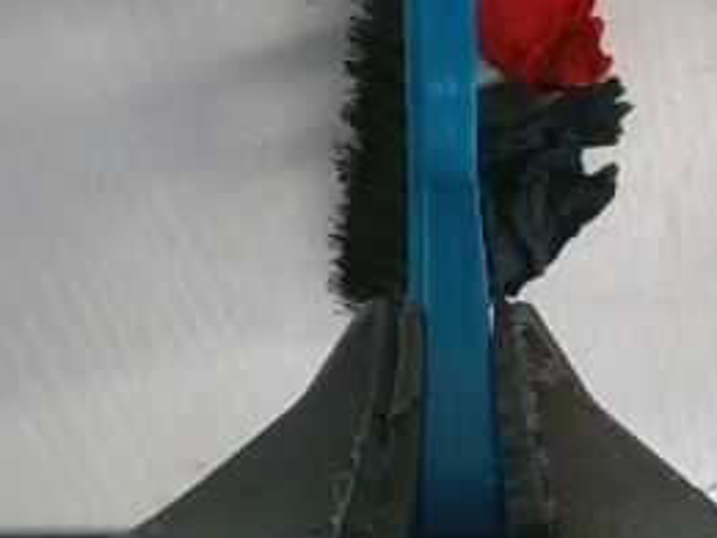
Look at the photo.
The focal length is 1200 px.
**Where along the depth axis is the spot at (x=335, y=20), counting from the camera?**
23.6 cm

**Find the distance between the spot at (x=348, y=59) and the camera.**
23.9 cm

**Can you estimate how far the spot at (x=142, y=15) is from the spot at (x=23, y=108)?**
2.9 cm

**What's the 3D distance the spot at (x=362, y=84) to the spot at (x=335, y=20)?**
1.4 cm

**How far is the spot at (x=580, y=139) from where the picture was taken?**
24.5 cm

**Where along the depth axis is the spot at (x=362, y=84), counting from the camera?**
24.1 cm

